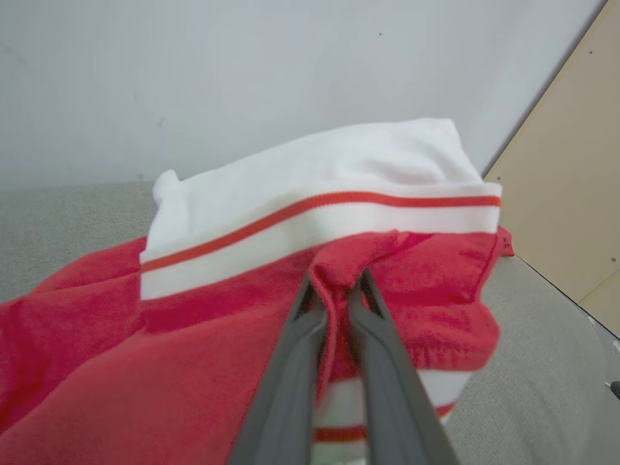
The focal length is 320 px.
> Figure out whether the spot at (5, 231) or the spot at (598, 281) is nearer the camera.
The spot at (5, 231)
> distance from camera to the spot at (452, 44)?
Around 711 millimeters
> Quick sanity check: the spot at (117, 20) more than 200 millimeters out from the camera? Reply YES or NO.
YES
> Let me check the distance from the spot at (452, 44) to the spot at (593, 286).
Around 1027 millimeters
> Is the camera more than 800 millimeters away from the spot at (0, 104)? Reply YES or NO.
NO
